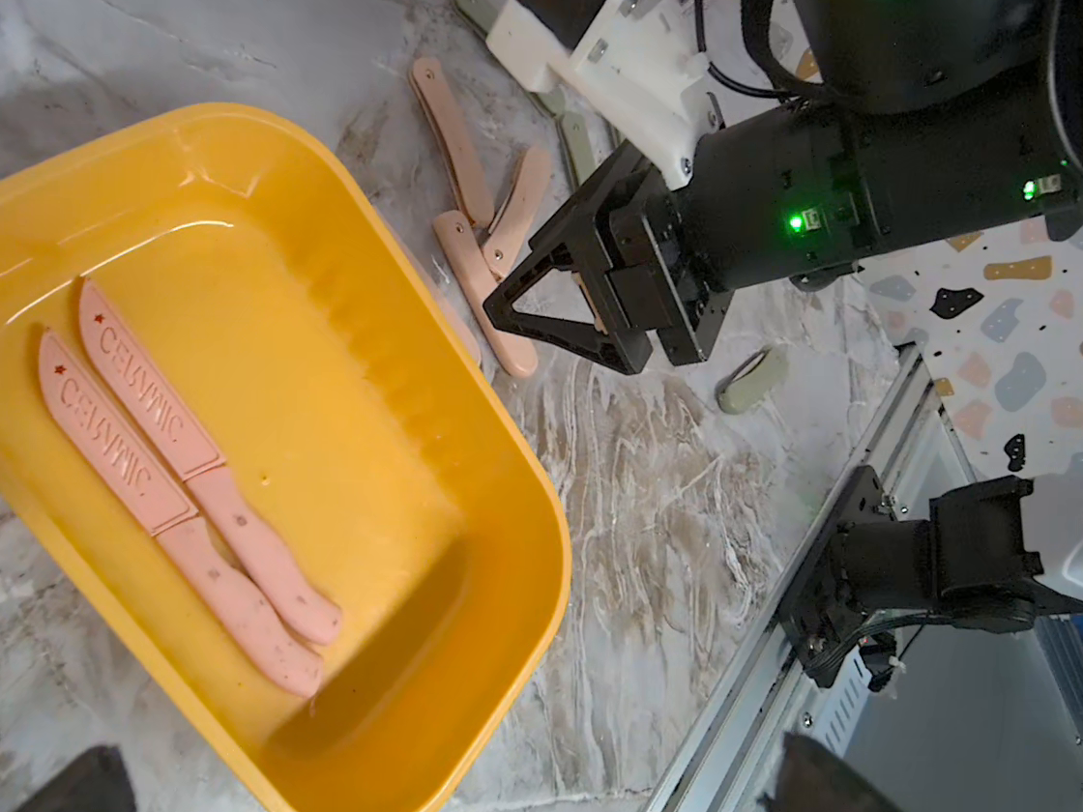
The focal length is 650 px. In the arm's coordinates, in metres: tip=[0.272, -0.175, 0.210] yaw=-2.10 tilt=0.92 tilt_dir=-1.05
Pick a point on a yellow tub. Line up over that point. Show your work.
Yellow tub: pixel (207, 210)
Spot straight below the gripper: (176, 678)
Gap right in the image ≈ -0.010 m, ignoring height (the point only appears right of the landing spot because of the viewpoint)
Gap up in the image ≈ 0.180 m
Image right, in the arm's axes = (cos(yaw), sin(yaw)) = (cos(-2.10), sin(-2.10)) = (-0.505, -0.863)
Image up, in the arm's axes = (-sin(yaw), cos(yaw)) = (0.863, -0.505)
Move = gap right × image right + gap up × image up = -0.010 × (-0.505, -0.863) + 0.180 × (0.863, -0.505) = (0.160, -0.082) m
Goal = tip + move = (0.272, -0.175) + (0.160, -0.082) = (0.432, -0.257) m
Length of the move = √(0.160² + (-0.082)²) = 0.180 m
Lined up before the move (within 0.02 m)? 0.180 ≥ 0.02, so no
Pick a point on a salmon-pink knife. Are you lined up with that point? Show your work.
Salmon-pink knife: pixel (117, 351)
Spot straight below the gripper: (176, 678)
Gap right in the image ≈ -0.037 m
Gap up in the image ≈ 0.114 m
Image right, in the arm's axes = (cos(yaw), sin(yaw)) = (cos(-2.10), sin(-2.10)) = (-0.505, -0.863)
Image up, in the arm's axes = (-sin(yaw), cos(yaw)) = (0.863, -0.505)
Move = gap right × image right + gap up × image up = -0.037 × (-0.505, -0.863) + 0.114 × (0.863, -0.505) = (0.117, -0.026) m
Goal = tip + move = (0.272, -0.175) + (0.117, -0.026) = (0.389, -0.201) m
Length of the move = √(0.117² + (-0.026)²) = 0.120 m
Lined up (within 0.02 m)? 0.120 ≥ 0.02, so no
